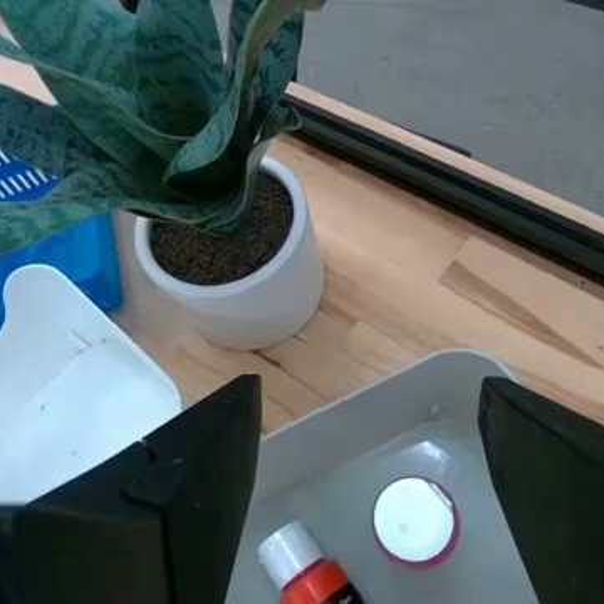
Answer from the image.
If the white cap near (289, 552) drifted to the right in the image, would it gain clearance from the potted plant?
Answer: yes
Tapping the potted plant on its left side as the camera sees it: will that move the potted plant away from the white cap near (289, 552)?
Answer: no
